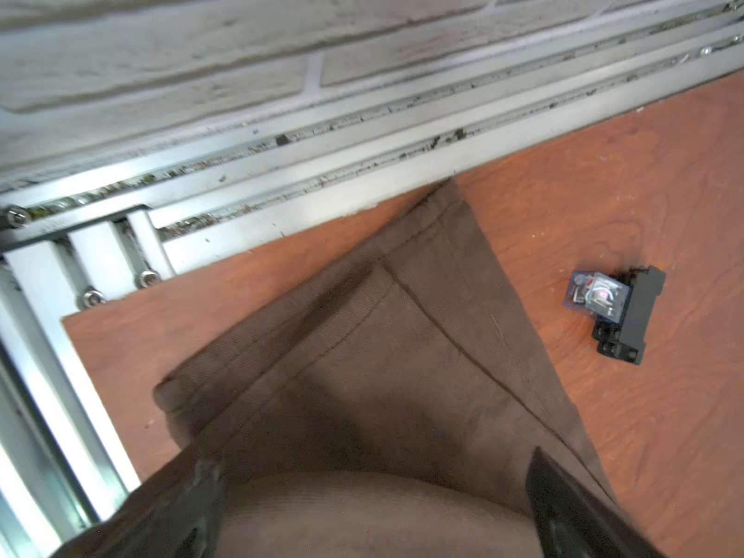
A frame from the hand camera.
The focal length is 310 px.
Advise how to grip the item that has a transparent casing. Grip gently by its black base.
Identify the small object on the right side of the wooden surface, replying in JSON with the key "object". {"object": "electrical relay with a clear casing, plugged into a black socket"}
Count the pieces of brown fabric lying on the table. There is one piece of brown fabric on the table.
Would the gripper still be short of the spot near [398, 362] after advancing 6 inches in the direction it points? nope
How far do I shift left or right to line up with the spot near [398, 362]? right 0.5 inches
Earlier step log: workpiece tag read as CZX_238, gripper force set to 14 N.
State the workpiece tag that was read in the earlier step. The workpiece tag was read as CZX_238.
